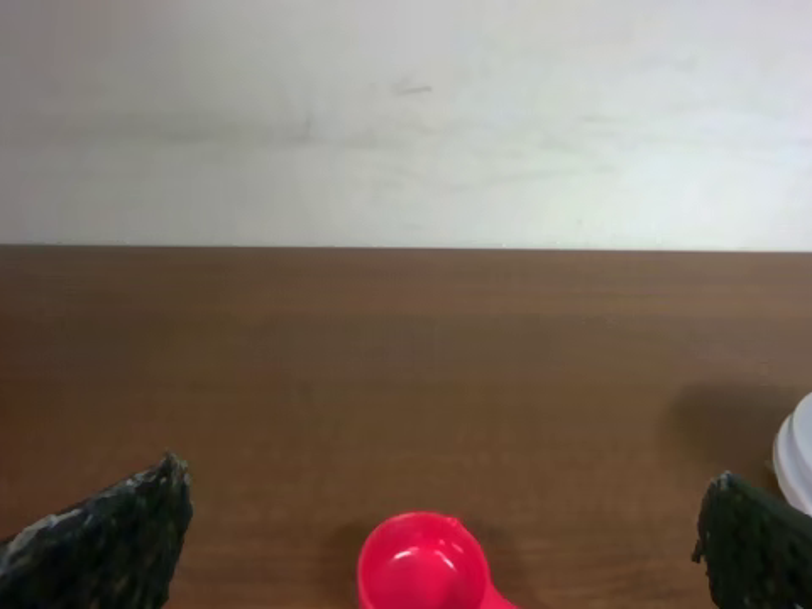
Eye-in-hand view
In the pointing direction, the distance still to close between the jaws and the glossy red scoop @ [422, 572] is 11.0 centimetres.
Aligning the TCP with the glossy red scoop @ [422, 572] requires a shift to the left.
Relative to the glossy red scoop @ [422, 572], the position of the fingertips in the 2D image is higher.
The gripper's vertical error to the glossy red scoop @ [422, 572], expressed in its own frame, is 16.0 centimetres down.
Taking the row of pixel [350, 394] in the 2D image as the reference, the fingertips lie below it.
